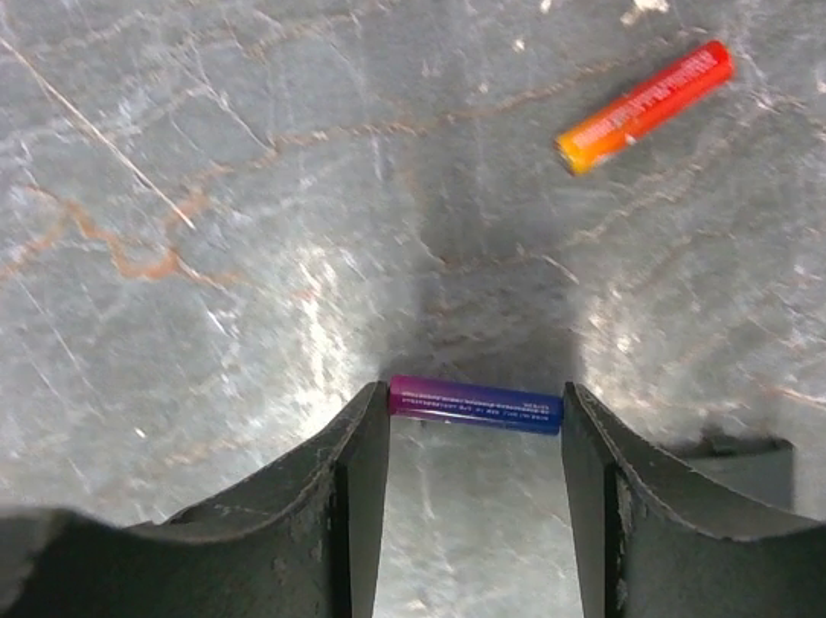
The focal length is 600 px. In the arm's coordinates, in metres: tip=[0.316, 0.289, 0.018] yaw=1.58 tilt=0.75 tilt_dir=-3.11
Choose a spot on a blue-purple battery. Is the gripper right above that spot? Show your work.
Blue-purple battery: pixel (418, 398)
Going straight down, the gripper lands at: (476, 399)
Gap right in the image ~ -0.014 m
Gap up in the image ~ 0.001 m
Image right, in the arm's axes = (cos(yaw), sin(yaw)) = (cos(1.58), sin(1.58)) = (-0.009, 1.000)
Image up, in the arm's axes = (-sin(yaw), cos(yaw)) = (-1.000, -0.009)
Move = gap right * image right + gap up * image up = -0.014 * (-0.009, 1.000) + 0.001 * (-1.000, -0.009) = (-0.001, -0.014) m
Goal = tip + move = (0.316, 0.289) + (-0.001, -0.014) = (0.315, 0.275) m
Distance to move = sqrt((-0.001)**2 + (-0.014)**2) = 0.014 m
Lined up (within 0.02 m)? 0.014 < 0.02, so yes
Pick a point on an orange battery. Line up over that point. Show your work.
Orange battery: pixel (656, 101)
Going straight down, the gripper lands at: (476, 399)
Gap right in the image ~ 0.042 m
Gap up in the image ~ 0.071 m
Image right, in the arm's axes = (cos(yaw), sin(yaw)) = (cos(1.58), sin(1.58)) = (-0.009, 1.000)
Image up, in the arm's axes = (-sin(yaw), cos(yaw)) = (-1.000, -0.009)
Move = gap right * image right + gap up * image up = 0.042 * (-0.009, 1.000) + 0.071 * (-1.000, -0.009) = (-0.071, 0.041) m
Goal = tip + move = (0.316, 0.289) + (-0.071, 0.041) = (0.245, 0.330) m
Distance to move = sqrt((-0.071)**2 + 0.041**2) = 0.082 m
Lined up before the move (within 0.02 m)? 0.082 >= 0.02, so no
